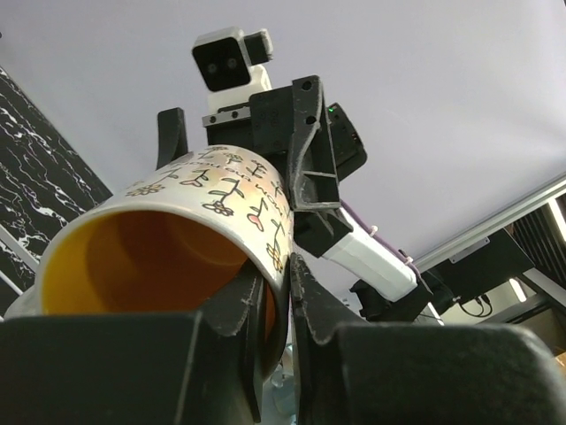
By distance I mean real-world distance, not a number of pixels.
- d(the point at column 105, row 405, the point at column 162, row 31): 779mm.
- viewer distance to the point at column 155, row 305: 154mm.
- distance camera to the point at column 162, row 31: 672mm.
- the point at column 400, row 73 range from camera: 706mm.
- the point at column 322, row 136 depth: 259mm.
